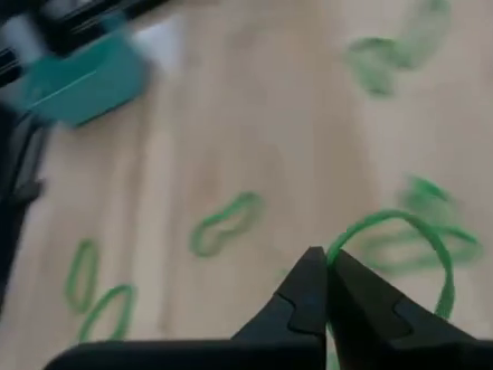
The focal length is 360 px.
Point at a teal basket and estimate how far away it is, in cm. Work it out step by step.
Pixel: (77, 85)
Edge pixels: (34, 112), (133, 47)
Apparent size = sqrt((133 - 34)^2 + (112 - 47)^2) = 118 px
Actual size ≈ 14.4 cm
Distance from the camera = focal length * actual size / apparent size = 360 * 14.4 / 118 = 43.9 cm
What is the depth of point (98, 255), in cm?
36.7
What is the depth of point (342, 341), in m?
0.086
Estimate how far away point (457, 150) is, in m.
0.266
